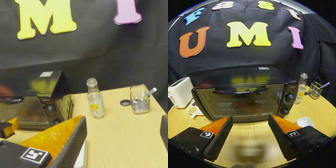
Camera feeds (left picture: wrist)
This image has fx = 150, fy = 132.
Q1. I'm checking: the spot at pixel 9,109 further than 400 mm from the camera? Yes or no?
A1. Yes.

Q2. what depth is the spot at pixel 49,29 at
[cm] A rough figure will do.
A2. 78 cm.

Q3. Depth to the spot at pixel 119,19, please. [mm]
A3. 722 mm.

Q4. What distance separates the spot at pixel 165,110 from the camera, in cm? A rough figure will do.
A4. 101 cm.

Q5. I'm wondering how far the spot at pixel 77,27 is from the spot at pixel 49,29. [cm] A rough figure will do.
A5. 16 cm.

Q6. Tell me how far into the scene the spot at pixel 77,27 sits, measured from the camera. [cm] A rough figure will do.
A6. 76 cm.

